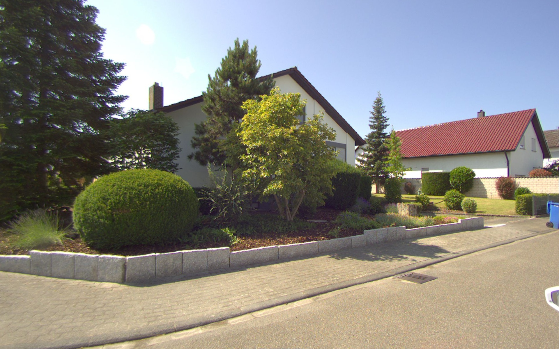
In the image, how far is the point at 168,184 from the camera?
19.0 ft

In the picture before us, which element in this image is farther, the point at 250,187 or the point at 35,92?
the point at 35,92

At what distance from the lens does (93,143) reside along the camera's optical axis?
9.20m

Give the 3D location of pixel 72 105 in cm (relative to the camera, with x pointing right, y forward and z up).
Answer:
(-635, 871, 209)

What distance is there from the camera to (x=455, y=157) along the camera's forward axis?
2837cm

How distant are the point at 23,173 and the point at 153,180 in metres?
6.66

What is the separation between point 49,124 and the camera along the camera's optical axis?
8.94 m

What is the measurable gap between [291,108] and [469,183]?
76.3 ft

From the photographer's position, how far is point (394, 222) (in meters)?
8.68

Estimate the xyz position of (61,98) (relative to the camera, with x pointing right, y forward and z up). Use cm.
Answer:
(-701, 913, 240)

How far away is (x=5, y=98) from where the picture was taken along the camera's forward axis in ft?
27.3

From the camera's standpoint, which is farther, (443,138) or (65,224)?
(443,138)

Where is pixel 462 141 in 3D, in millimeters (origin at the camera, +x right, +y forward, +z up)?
(17756, 28129, 3314)

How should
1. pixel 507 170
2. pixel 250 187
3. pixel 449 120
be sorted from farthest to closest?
pixel 449 120 > pixel 507 170 > pixel 250 187

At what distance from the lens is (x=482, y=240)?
7534mm

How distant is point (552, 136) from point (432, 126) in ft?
92.0

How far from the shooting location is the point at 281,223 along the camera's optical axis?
24.2ft

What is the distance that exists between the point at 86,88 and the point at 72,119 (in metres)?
1.05

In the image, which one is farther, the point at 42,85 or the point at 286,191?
the point at 42,85

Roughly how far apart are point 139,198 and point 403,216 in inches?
291

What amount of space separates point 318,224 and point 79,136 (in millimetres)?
7521

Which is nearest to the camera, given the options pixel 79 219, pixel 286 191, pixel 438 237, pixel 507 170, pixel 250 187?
pixel 79 219

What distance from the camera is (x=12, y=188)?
8.68 metres
